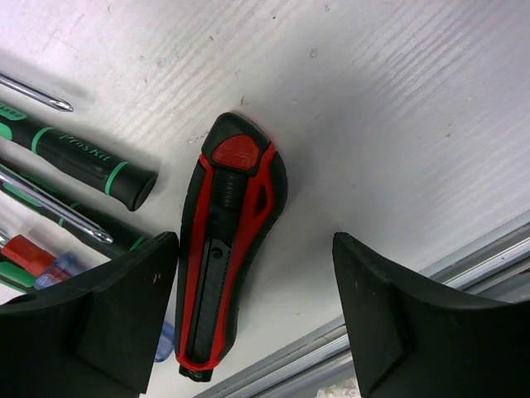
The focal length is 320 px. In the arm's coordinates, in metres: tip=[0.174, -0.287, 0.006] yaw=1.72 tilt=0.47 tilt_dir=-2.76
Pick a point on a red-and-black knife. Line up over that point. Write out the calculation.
Red-and-black knife: at (236, 198)
Where the gripper would land: (254, 239)
Error right in the picture ≈ -0.004 m
Error up in the picture ≈ 0.024 m
Picture right, in the arm's axes = (cos(yaw), sin(yaw)) = (cos(1.72), sin(1.72)) = (-0.149, 0.989)
Picture up, in the arm's axes = (-sin(yaw), cos(yaw)) = (-0.989, -0.149)
Move = error right * picture right + error up * picture up = -0.004 * (-0.149, 0.989) + 0.024 * (-0.989, -0.149) = (-0.023, -0.008) m
Target = tip + move = (0.174, -0.287) + (-0.023, -0.008) = (0.151, -0.295) m
Length of the move = sqrt((-0.023)^2 + (-0.008)^2) = 0.024 m
Already lined up (within 0.02 m)? 0.024 >= 0.02, so no
